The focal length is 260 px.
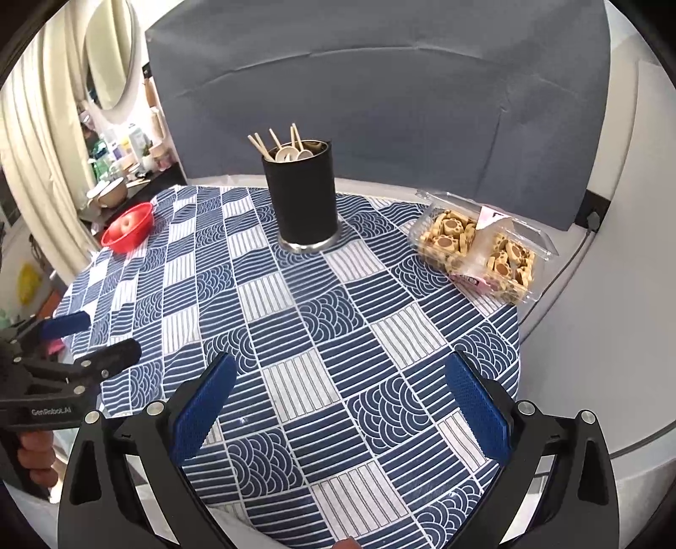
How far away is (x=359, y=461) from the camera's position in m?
0.22

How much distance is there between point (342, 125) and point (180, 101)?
532 mm

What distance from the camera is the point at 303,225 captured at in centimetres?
40.0

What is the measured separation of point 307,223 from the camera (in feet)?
1.31

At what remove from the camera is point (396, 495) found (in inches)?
7.32

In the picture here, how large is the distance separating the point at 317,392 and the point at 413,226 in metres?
0.32

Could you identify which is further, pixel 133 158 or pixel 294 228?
pixel 133 158

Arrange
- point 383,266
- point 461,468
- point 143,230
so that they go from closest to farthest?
point 461,468, point 383,266, point 143,230

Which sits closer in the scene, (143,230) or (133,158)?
(143,230)

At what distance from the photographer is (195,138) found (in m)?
0.63

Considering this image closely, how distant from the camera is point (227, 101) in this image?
0.51m

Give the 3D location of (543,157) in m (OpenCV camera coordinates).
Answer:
(0.395, -0.234, 0.336)

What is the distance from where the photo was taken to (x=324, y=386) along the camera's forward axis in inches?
10.88

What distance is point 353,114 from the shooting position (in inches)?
17.68

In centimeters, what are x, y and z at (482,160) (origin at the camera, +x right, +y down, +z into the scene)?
(28.3, -23.3, 41.0)

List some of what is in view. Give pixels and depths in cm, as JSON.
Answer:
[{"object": "black cylindrical holder", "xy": [303, 194], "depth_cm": 35.8}]

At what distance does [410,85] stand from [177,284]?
1.827 ft

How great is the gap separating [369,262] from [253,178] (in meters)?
0.47
